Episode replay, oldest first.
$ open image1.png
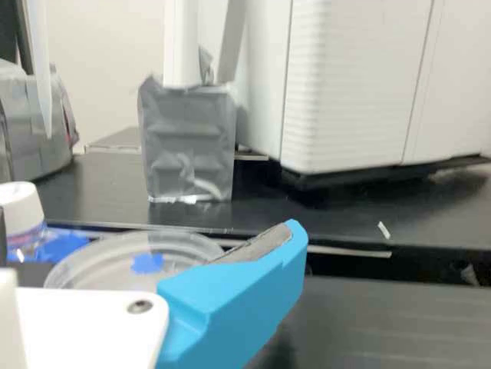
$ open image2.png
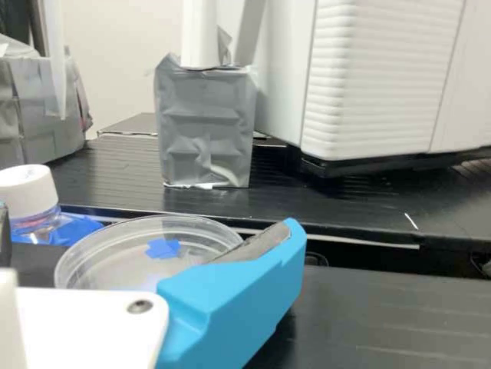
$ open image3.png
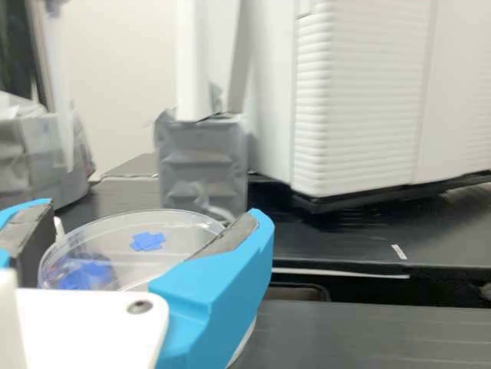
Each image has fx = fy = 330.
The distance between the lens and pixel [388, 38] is 30.4 cm.
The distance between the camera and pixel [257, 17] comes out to 36.6 cm.
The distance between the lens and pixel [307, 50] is 29.9 cm.
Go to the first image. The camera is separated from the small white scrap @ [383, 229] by 29.3 cm.
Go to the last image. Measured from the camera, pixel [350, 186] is 32.9 cm away.
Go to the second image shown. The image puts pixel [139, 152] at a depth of 45.5 cm.
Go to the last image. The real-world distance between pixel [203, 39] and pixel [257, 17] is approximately 8.1 cm.
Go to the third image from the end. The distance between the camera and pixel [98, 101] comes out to 94.9 cm.
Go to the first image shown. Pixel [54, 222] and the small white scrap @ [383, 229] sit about 29.1 cm from each other.
